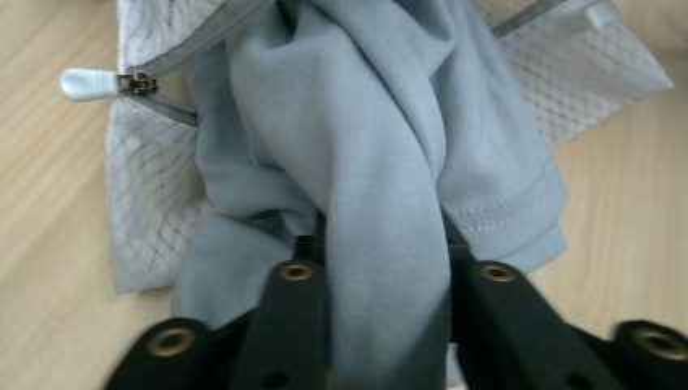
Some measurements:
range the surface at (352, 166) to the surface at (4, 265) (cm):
14
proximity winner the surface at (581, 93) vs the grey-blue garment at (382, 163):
grey-blue garment at (382, 163)
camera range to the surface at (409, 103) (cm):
9
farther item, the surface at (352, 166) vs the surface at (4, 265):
surface at (4, 265)
